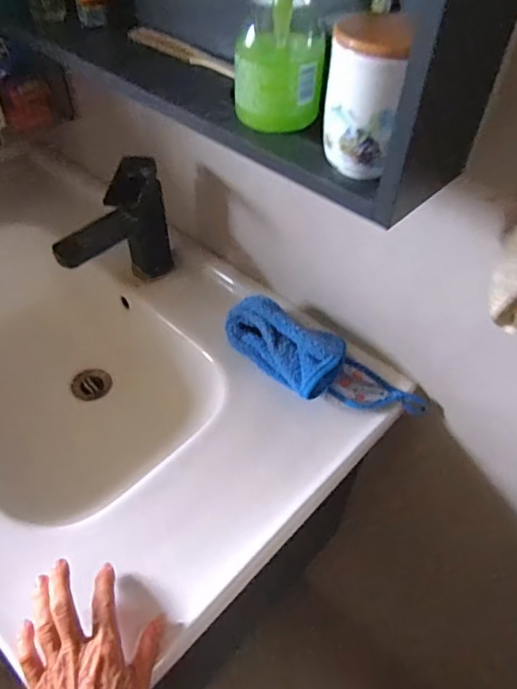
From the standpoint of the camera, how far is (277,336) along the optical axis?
62.9cm

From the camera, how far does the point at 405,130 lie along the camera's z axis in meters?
0.333

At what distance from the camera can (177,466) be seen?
54.1 cm

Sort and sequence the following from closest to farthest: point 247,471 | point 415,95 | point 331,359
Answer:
point 415,95 → point 247,471 → point 331,359

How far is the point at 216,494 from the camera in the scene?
530mm

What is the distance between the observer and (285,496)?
0.542 meters

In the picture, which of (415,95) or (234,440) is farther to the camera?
(234,440)

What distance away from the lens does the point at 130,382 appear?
808 mm

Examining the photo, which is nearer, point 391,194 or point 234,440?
point 391,194

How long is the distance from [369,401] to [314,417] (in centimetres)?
7.0

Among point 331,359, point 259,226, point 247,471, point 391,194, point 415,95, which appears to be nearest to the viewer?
point 415,95

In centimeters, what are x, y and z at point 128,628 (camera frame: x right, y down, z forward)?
(-11.5, 24.9, 46.7)

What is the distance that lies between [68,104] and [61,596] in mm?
707

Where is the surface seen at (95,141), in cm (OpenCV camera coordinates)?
(-26.3, -32.8, 85.7)

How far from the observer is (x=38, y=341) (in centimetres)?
80.4

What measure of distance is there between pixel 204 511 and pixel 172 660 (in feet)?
0.423

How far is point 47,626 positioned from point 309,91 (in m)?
0.475

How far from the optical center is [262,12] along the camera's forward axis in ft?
1.329

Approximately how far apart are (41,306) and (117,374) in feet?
0.520

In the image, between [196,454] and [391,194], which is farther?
[196,454]

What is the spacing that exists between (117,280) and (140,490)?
34.6 cm

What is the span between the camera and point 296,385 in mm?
613

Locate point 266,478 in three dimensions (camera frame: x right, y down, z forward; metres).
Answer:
(0.009, 0.138, 0.547)
